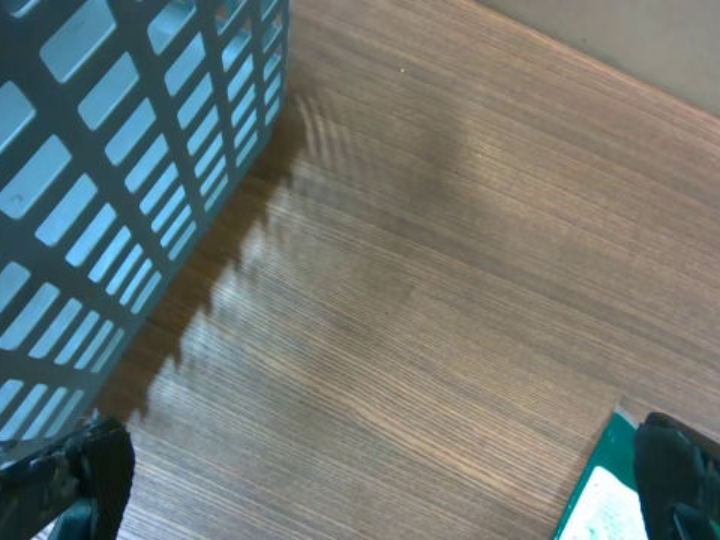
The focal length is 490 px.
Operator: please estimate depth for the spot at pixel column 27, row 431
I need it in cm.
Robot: ~22.4 cm
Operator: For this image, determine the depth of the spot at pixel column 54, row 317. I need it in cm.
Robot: ~19.8 cm
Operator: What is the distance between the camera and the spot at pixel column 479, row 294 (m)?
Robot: ~0.348 m
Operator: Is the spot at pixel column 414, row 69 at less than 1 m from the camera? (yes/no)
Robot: yes
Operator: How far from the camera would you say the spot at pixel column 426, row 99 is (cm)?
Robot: ~40.7 cm
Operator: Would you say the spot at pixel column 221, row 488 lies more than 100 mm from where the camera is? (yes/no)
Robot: yes
